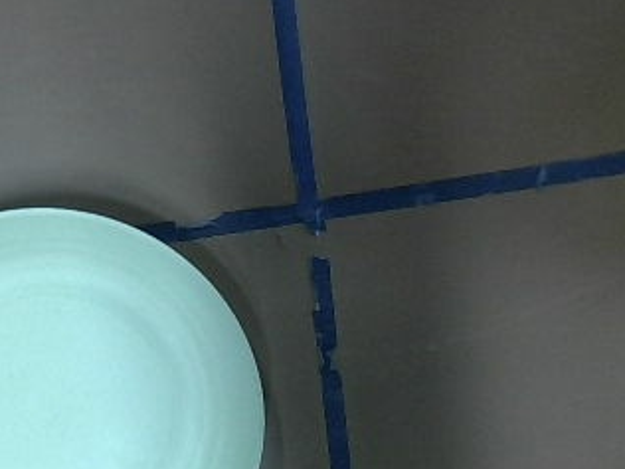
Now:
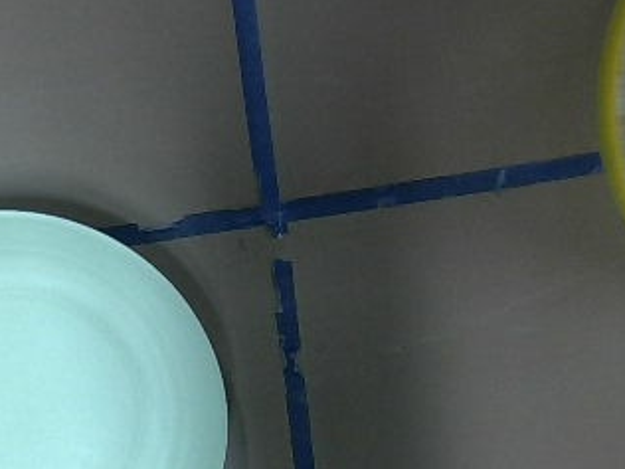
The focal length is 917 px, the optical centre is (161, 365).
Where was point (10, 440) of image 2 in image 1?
[47, 436]
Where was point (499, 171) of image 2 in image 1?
[540, 168]
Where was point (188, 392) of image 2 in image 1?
[225, 390]
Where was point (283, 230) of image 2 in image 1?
[321, 228]
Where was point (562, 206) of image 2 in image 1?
[604, 204]
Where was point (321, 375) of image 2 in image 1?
[357, 373]
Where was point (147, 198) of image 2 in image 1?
[184, 196]
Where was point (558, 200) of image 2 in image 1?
[600, 198]
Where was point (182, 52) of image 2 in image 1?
[221, 49]
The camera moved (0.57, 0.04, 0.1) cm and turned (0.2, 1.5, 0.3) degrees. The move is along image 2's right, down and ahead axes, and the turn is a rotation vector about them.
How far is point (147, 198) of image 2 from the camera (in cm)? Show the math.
In image 1: (184, 196)
Lens distortion: small
Without the rotation = (184, 196) rotated by (-0.2, -1.5, -0.3) degrees = (159, 199)
Parallax in x = 159 − 147 = 12 px
Pixels from centre = 159 − 161 = -2 px
Depth = (focal length × move right − pixels from centre × move ahead) / parallax = (917 × 0.57 − (-2) × 0.1) / 12 = (522.69 − (-0.2)) / 12 = 522.89 / 12 = 43.6 cm
